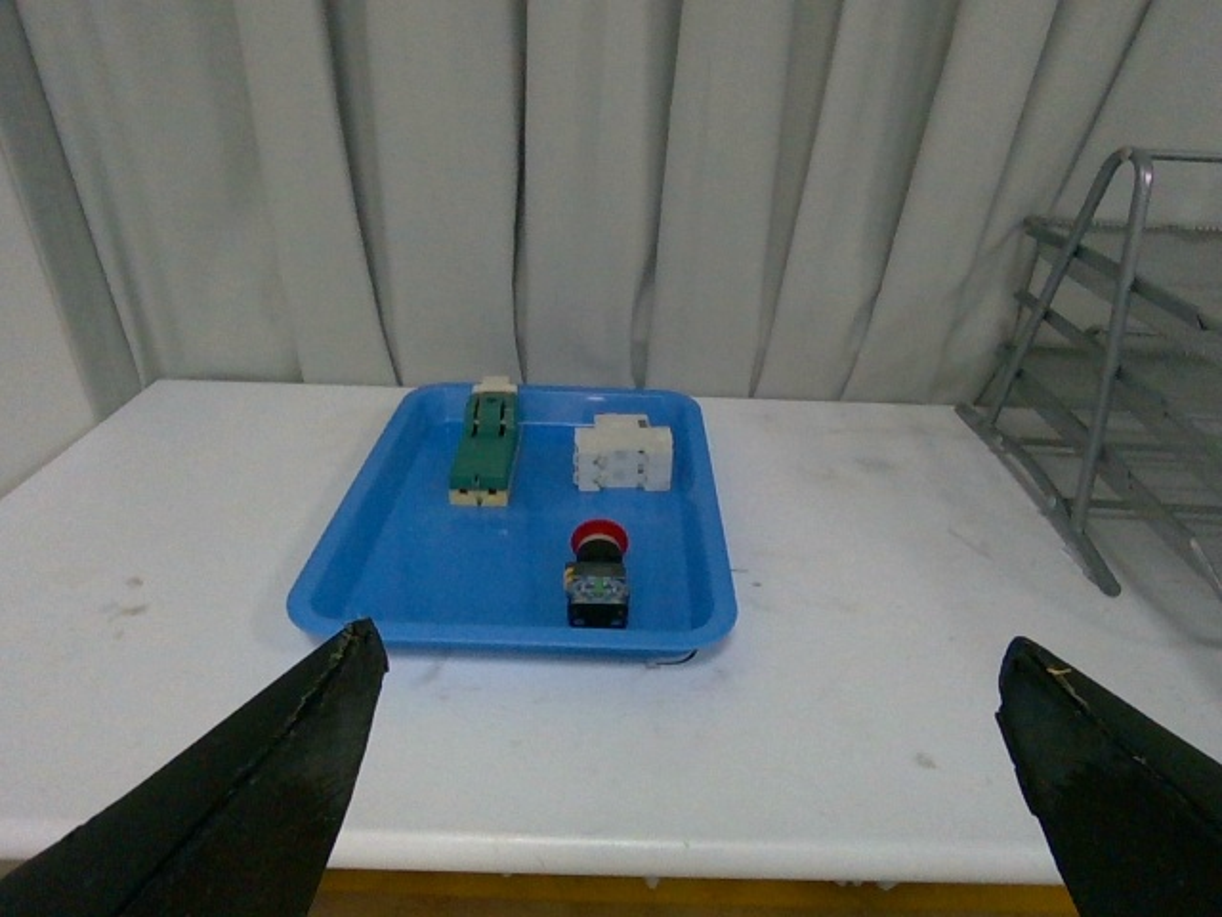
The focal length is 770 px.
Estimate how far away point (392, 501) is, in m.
0.57
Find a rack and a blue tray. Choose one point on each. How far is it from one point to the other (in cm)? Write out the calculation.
Rack: at (1100, 409), depth ≈ 51.9 cm
Blue tray: at (447, 577), depth ≈ 50.7 cm
Offset in the image plane ≈ 45.9 cm
Depth offset = 51.9 - 50.7 = 1.2 cm
Distance = √(offset in the image plane² + depth offset²) = √(45.9² + 1.2²) = 45.9 cm
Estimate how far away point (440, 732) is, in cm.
40.1
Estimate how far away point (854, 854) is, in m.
0.35
